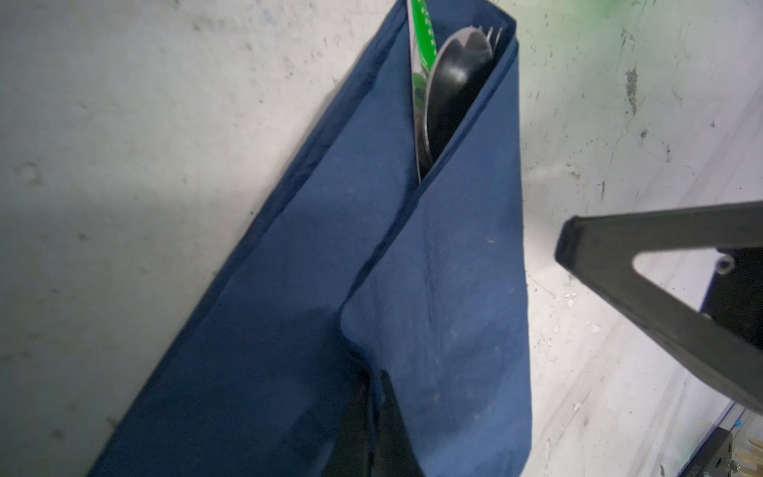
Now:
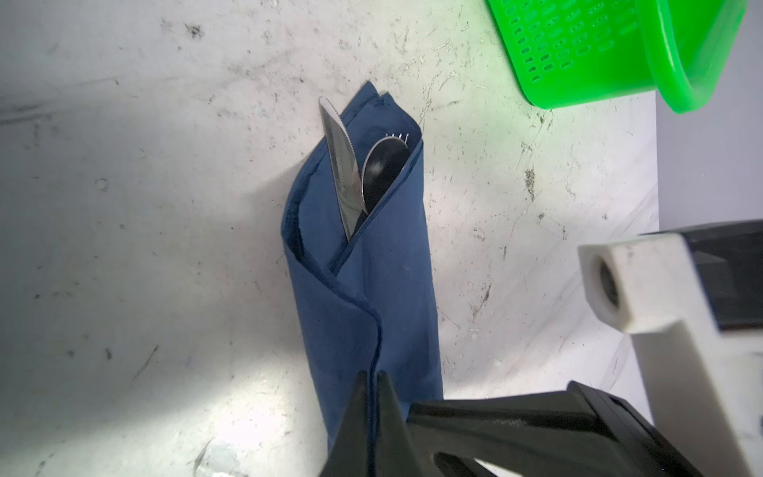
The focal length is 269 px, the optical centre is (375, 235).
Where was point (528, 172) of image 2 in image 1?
[630, 73]
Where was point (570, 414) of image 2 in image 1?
moved
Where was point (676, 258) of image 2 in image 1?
out of view
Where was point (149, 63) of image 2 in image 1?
out of view
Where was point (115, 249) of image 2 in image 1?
[81, 275]
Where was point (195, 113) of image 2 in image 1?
[157, 27]
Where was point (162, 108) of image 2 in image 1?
[98, 24]
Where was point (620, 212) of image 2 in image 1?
[729, 116]
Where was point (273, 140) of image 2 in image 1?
[289, 64]
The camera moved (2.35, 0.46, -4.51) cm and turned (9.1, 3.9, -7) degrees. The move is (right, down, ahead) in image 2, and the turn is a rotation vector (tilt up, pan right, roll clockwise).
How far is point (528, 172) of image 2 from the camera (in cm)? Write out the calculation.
Same point in image 1: (630, 73)
Lens distortion: small, but non-square pixels can throw off triangulation
Depth ≈ 24.3 cm
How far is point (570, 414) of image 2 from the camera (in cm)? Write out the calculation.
Same point in image 1: it moved, so can't triangulate
Depth ≈ 11.2 cm
